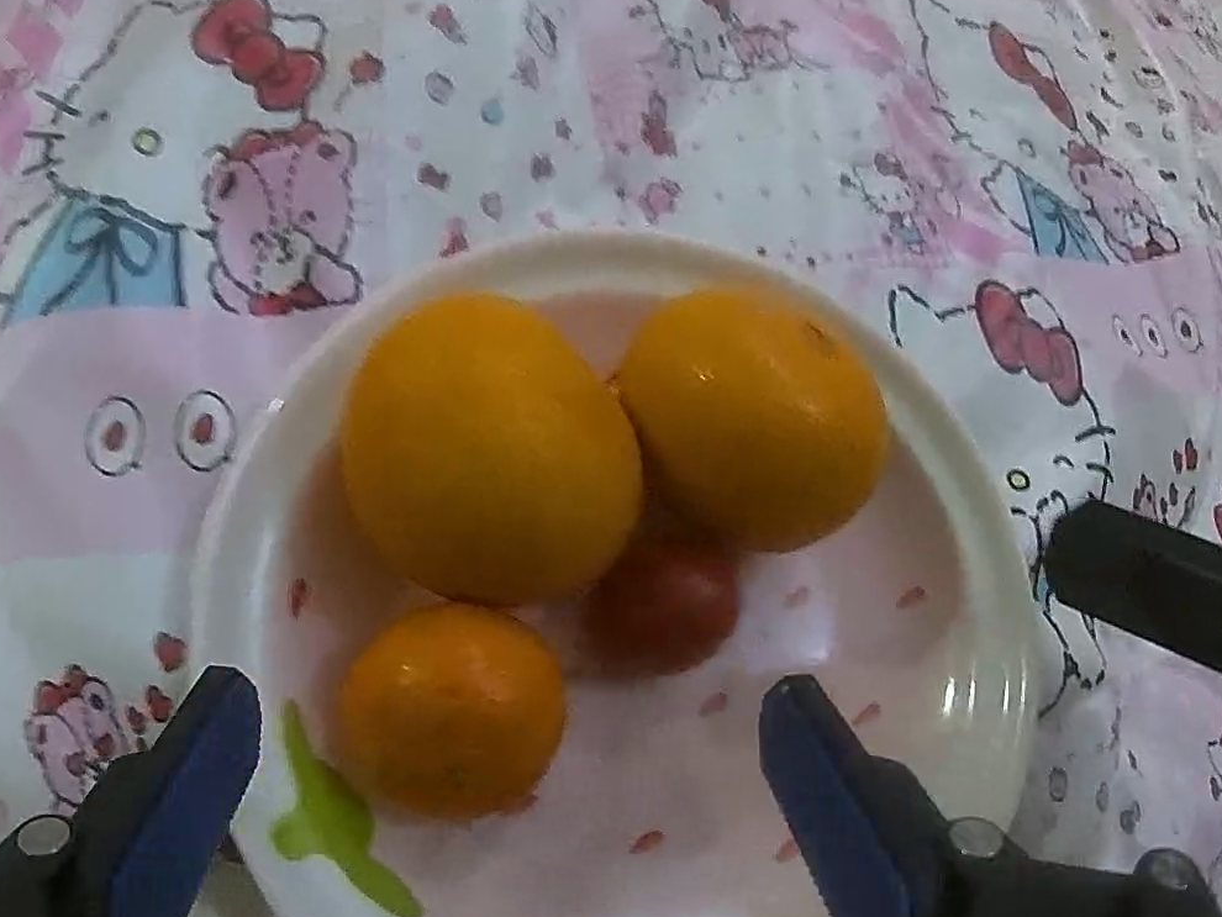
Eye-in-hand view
the orange at (485, 449) how wide
(in millimetres) Number only. Answer: 62
What is the depth value of the cloth at (183, 20) in millimetres? Number only. Answer: 202
Work out how far the orange at (485, 449) is from the camera's viewpoint. (in millimetres) Number only. Answer: 133
